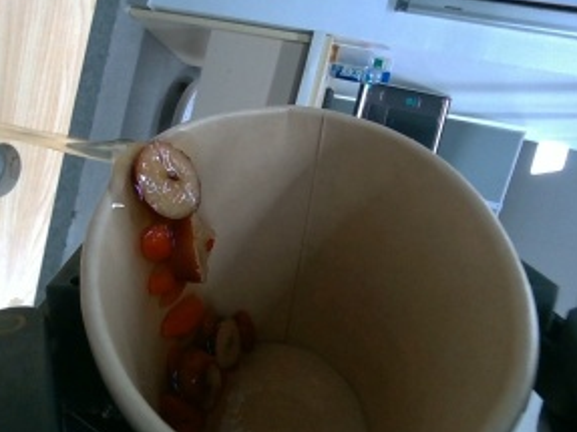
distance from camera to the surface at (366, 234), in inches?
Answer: about 4.5in
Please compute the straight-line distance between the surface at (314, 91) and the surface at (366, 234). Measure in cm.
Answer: about 140.7cm
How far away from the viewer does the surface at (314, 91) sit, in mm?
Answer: about 1457mm
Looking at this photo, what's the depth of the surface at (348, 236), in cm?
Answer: about 12.1cm
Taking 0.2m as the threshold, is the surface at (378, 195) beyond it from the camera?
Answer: nope
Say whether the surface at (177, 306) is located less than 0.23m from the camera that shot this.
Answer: yep
